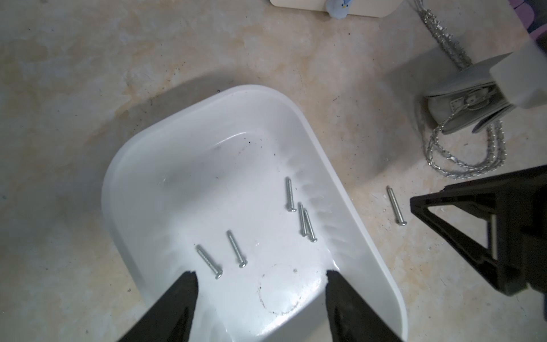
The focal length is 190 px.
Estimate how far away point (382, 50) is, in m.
0.264
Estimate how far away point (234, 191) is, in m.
0.205
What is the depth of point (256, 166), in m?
0.213
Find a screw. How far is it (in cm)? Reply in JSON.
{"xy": [217, 270], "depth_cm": 19.1}
